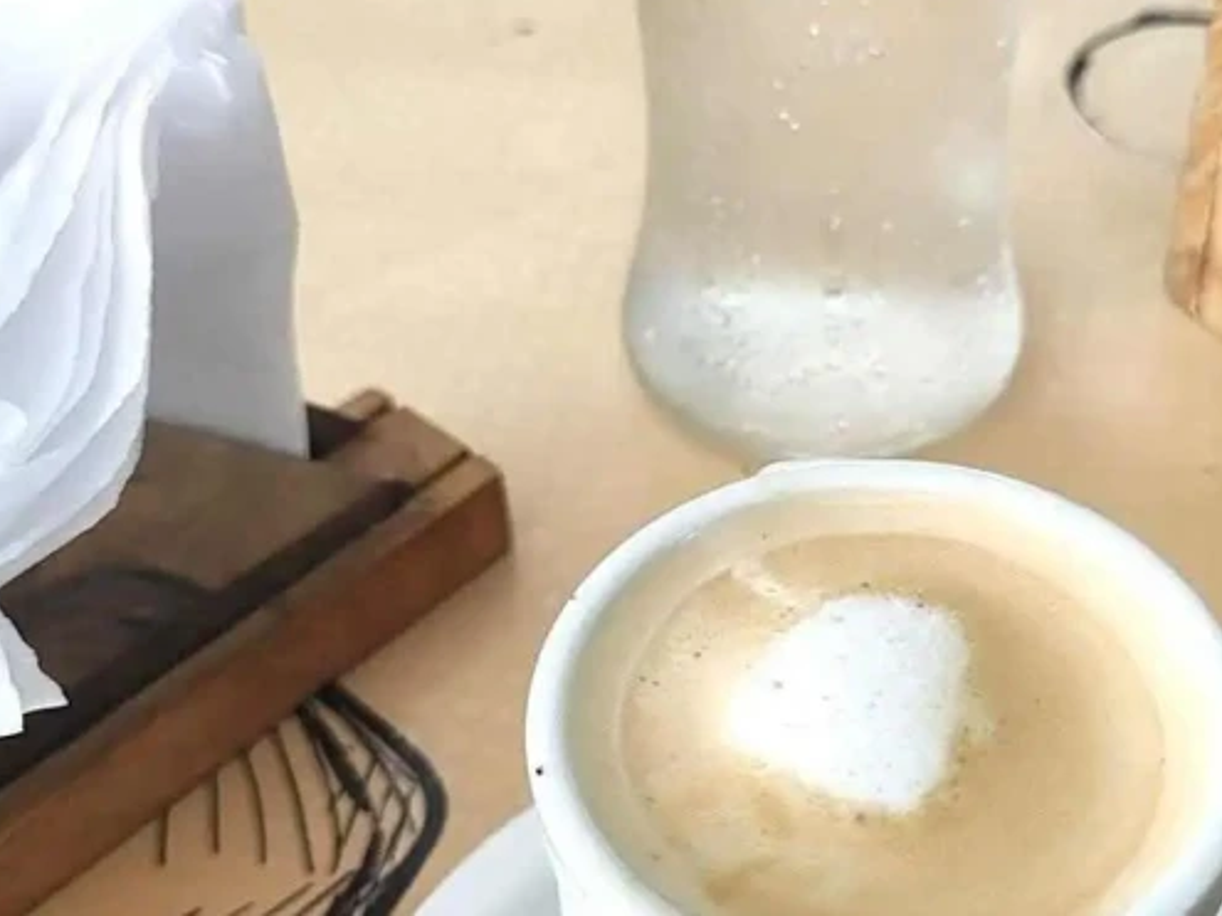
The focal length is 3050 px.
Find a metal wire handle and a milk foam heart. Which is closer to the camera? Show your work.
Metal wire handle: at (1112, 38), depth ≈ 50.2 cm
Milk foam heart: at (860, 702), depth ≈ 31.2 cm
Depths: 31.2 < 50.2
Closer: milk foam heart
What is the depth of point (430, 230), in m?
0.457
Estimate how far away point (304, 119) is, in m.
0.476
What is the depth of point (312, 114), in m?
0.477
